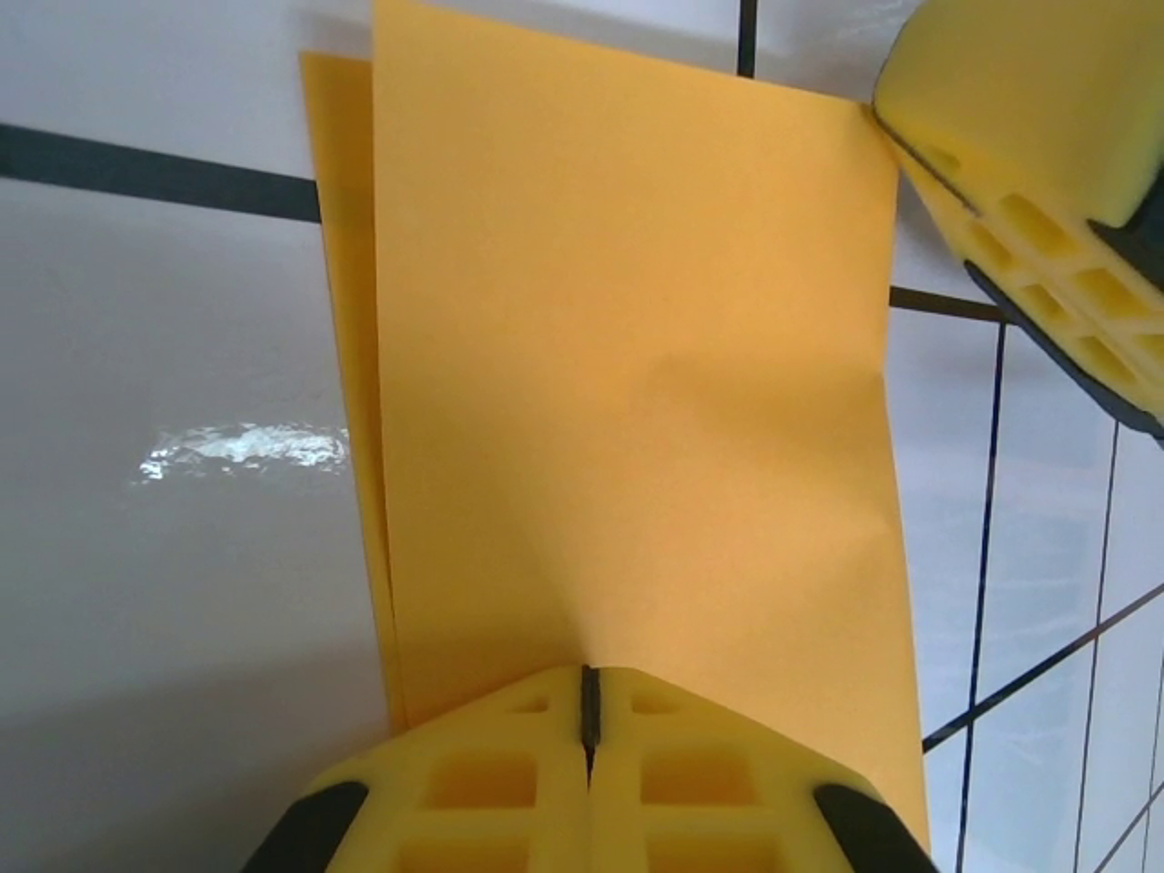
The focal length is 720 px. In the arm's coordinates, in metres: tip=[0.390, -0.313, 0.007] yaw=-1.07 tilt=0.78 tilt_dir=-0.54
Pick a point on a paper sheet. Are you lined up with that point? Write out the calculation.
Paper sheet: pixel (632, 250)
Spot straight below the gripper: (577, 696)
Gap right in the picture ~ 0.007 m
Gap up in the picture ~ 0.059 m
Picture right, in the arm's axes = (cos(yaw), sin(yaw)) = (cos(-1.07), sin(-1.07)) = (0.480, -0.877)
Picture up, in the arm's axes = (-sin(yaw), cos(yaw)) = (0.877, 0.480)
Move = gap right * picture right + gap up * picture up = 0.007 * (0.480, -0.877) + 0.059 * (0.877, 0.480) = (0.055, 0.022) m
Goal = tip + move = (0.390, -0.313) + (0.055, 0.022) = (0.445, -0.291) m
Length of the move = sqrt(0.055**2 + 0.022**2) = 0.059 m
Lined up (within 0.02 m)? 0.059 >= 0.02, so no
